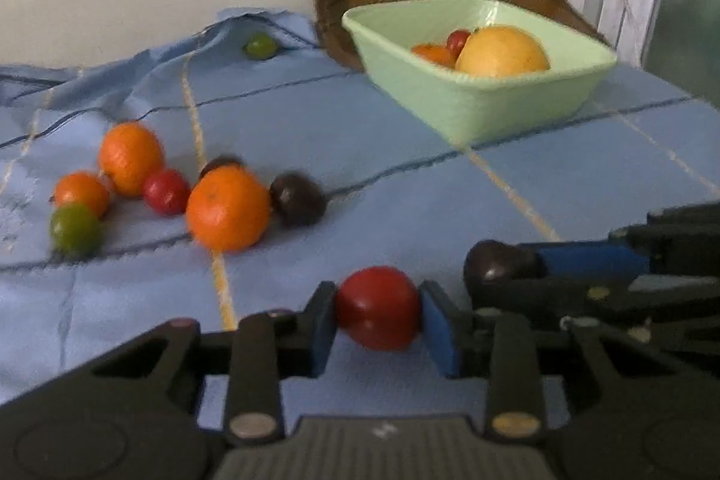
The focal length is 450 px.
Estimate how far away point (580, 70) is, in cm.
26.6
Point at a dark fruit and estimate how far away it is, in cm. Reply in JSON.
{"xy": [297, 200], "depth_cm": 20.0}
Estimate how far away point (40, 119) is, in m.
0.293
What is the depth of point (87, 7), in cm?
33.6
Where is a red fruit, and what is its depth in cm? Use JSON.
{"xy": [378, 307], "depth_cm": 13.7}
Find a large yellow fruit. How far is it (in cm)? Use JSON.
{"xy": [502, 54], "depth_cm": 25.9}
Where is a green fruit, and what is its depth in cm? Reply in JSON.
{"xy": [75, 230], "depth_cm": 17.4}
